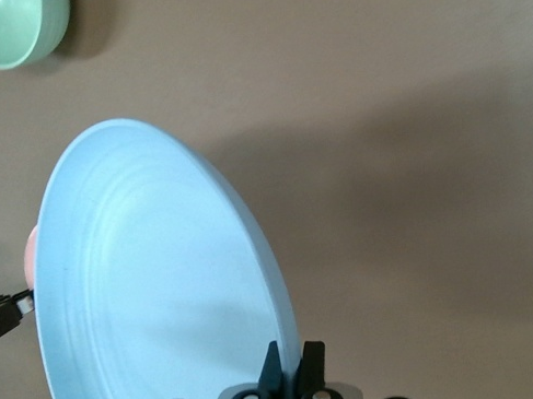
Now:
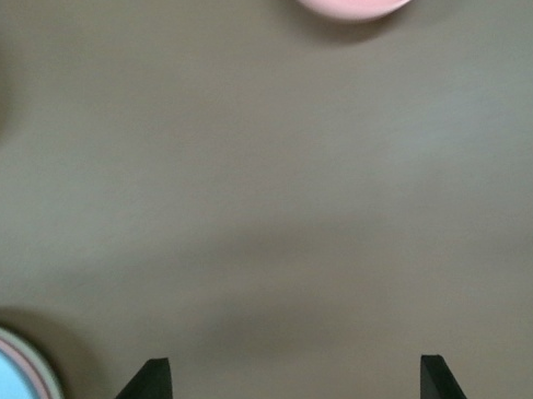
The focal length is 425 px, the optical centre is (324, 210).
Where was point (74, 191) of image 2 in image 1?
[183, 83]
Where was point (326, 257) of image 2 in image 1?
[440, 155]
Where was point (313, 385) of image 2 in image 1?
[418, 289]
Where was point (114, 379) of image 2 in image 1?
hidden
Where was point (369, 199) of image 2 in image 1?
[498, 86]
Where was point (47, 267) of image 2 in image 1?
hidden
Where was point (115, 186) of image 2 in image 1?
[219, 77]
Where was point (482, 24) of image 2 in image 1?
out of view
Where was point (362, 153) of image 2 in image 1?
[494, 27]
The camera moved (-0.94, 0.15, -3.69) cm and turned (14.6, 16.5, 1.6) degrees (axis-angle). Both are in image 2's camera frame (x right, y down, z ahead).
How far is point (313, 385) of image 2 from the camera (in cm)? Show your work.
Match in image 1: (418, 289)
Lens distortion: small
Without the rotation = (418, 289) rotated by (-14.6, -16.5, -1.6) degrees = (300, 405)
Parallax in y = 405 - 385 = 20 px
Pixels from centre = 405 - 210 = 195 px
Depth = (focal length * move down - pixels from centre * move ahead) / parallax = (425 * 0.15 - 195 * (-3.69)) / 20 = (63.75 - (-719.55)) / 20 = 783.3 / 20 = 39.2 cm
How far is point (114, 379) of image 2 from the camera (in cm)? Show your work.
Match in image 1: hidden, so can't triangulate
Depth: about 40.6 cm
